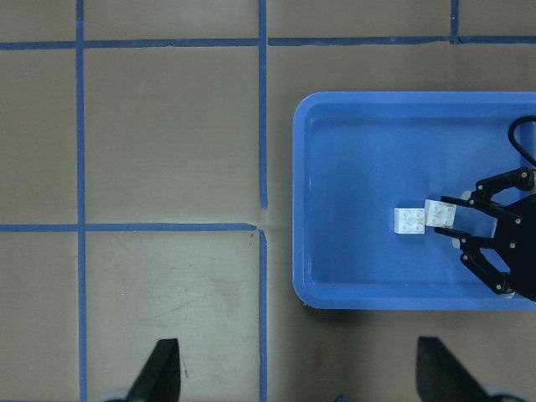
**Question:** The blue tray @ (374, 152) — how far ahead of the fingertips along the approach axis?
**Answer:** Approximately 35.3 centimetres.

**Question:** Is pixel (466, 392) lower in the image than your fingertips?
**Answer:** Yes.

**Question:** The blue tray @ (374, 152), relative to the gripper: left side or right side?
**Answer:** Right.

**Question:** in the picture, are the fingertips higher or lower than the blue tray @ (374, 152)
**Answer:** Lower.

